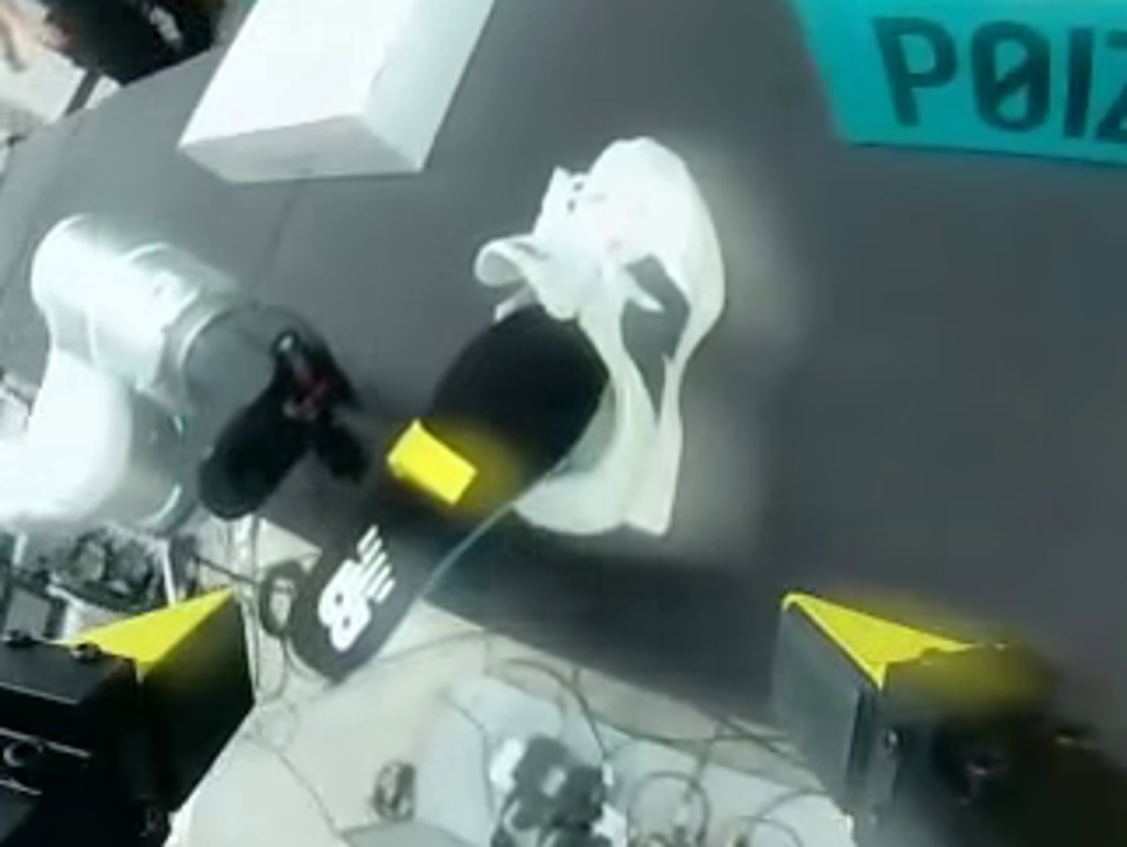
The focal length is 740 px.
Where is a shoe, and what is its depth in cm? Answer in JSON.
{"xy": [621, 260], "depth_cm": 46.5}
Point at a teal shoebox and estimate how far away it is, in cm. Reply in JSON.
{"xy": [1111, 71], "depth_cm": 29.9}
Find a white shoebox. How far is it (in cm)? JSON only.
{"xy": [341, 71], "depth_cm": 70.0}
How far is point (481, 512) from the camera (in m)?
0.361
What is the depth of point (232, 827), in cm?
150.6
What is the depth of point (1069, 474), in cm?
33.6
